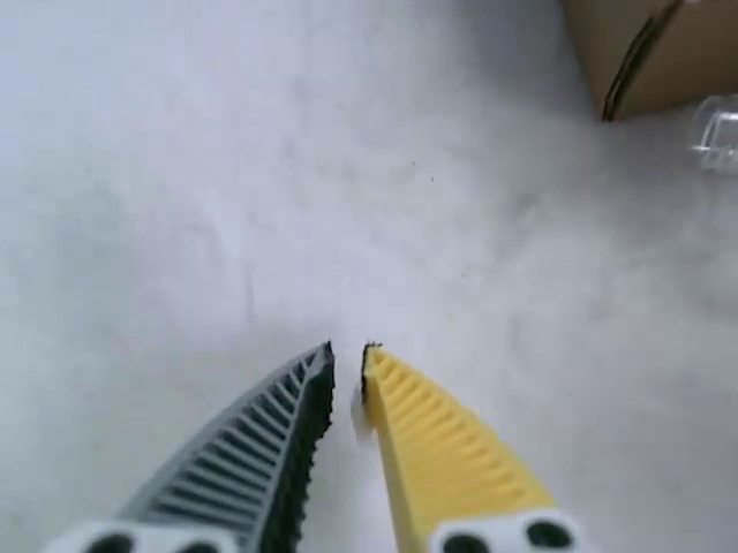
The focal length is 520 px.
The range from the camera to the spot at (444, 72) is 161 millimeters.
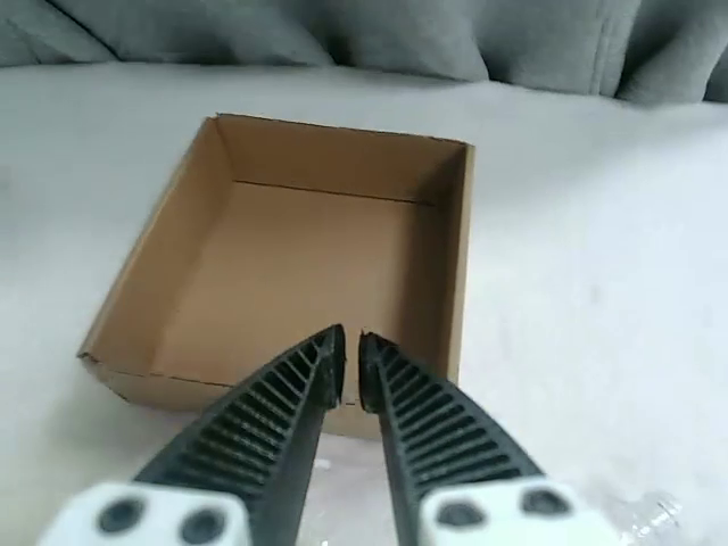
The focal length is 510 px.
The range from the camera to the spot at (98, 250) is 303 millimeters.
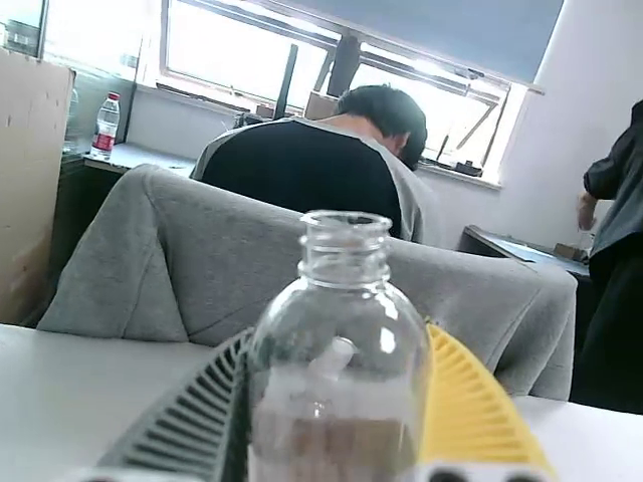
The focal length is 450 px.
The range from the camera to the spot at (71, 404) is 374 millimeters.
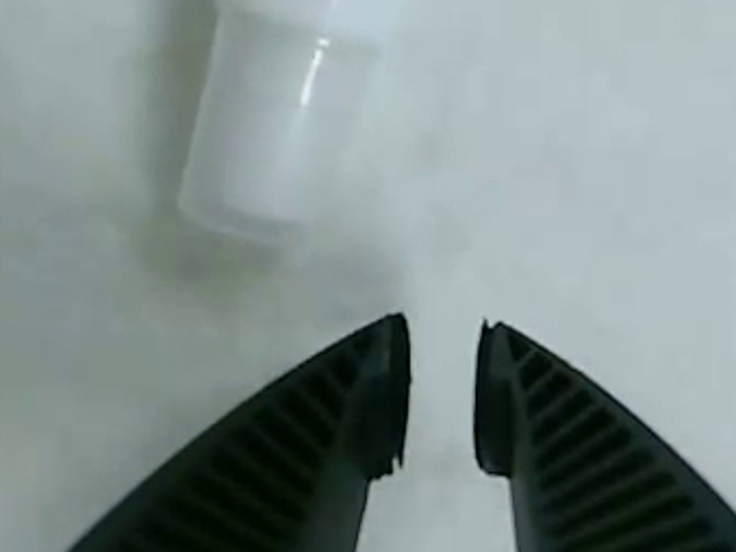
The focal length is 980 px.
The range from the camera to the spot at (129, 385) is 143 millimeters.
